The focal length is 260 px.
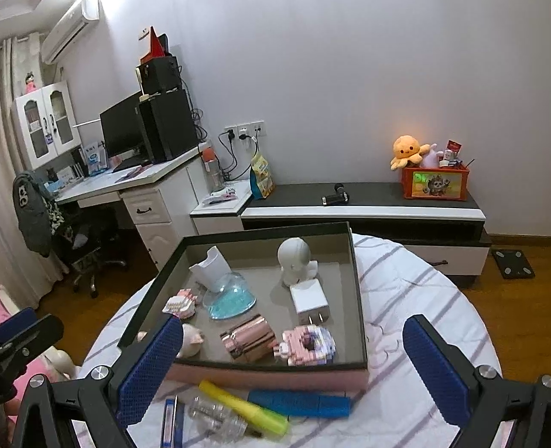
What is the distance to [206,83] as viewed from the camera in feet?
4.400

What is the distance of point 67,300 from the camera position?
1587mm

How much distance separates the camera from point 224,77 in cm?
129.5

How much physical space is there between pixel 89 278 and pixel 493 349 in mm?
2438

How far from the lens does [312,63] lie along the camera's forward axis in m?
1.134

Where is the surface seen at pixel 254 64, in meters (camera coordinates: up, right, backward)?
(0.848, -0.124, -1.215)

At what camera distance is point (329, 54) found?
1086 millimetres

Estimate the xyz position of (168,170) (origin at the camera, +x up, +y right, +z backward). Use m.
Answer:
(0.265, -0.525, -1.202)

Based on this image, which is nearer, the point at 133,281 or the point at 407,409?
the point at 407,409

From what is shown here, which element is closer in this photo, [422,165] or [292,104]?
[422,165]

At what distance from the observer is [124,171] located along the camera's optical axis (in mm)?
1452

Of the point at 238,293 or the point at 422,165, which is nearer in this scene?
the point at 238,293

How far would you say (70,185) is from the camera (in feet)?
5.841

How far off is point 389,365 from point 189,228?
128.3cm

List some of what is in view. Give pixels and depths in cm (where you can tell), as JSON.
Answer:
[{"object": "low cabinet", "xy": [360, 210], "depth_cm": 111.2}, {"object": "blue bar", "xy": [298, 402], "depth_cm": 20.5}, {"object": "yellow marker", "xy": [242, 405], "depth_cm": 20.3}, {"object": "white charger", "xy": [308, 301], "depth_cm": 30.0}, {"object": "tablecloth", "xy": [416, 291], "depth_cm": 30.0}, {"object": "dark-rimmed pink tray", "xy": [354, 291]}]

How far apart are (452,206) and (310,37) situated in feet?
3.468

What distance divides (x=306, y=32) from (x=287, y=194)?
2.864ft

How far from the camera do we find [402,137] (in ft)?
3.555
